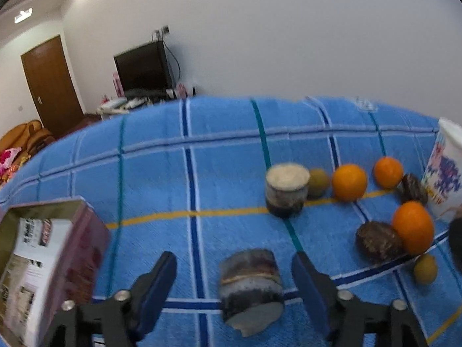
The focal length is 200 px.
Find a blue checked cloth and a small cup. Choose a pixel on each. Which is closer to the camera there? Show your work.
Blue checked cloth: pixel (173, 175), depth ~ 19.7 cm
Small cup: pixel (285, 180), depth ~ 15.3 cm
Comparison: 15.3 < 19.7
Closer: small cup
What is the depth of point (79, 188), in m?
0.19
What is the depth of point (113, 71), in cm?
178.4
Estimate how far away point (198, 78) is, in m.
1.31
